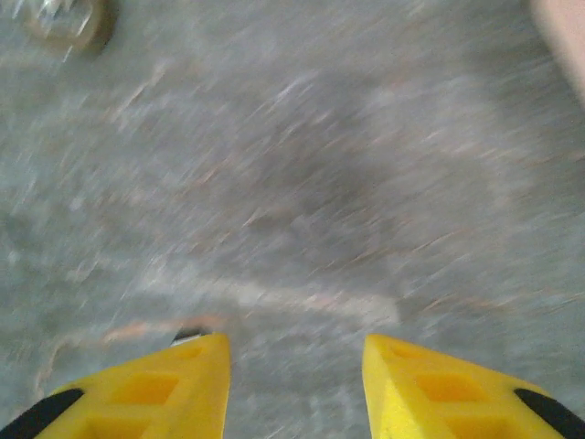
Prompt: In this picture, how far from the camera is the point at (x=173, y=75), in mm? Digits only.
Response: 120

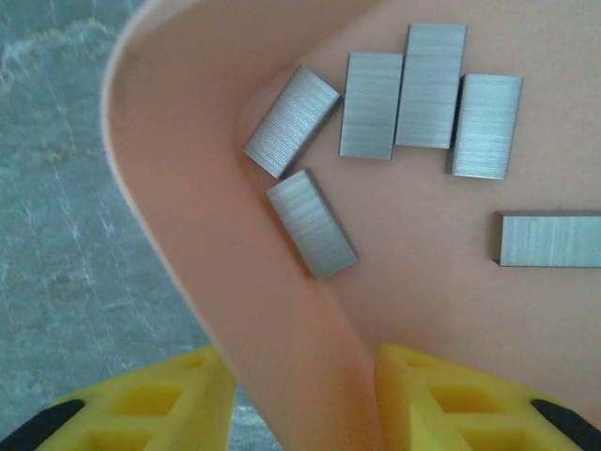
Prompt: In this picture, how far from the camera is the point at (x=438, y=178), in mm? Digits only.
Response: 93

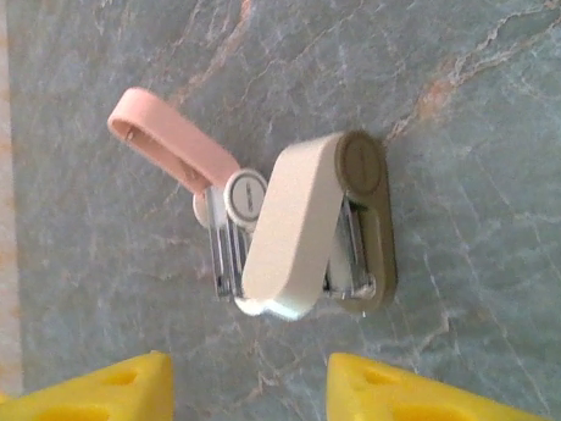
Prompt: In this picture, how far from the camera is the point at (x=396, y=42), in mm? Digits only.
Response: 170

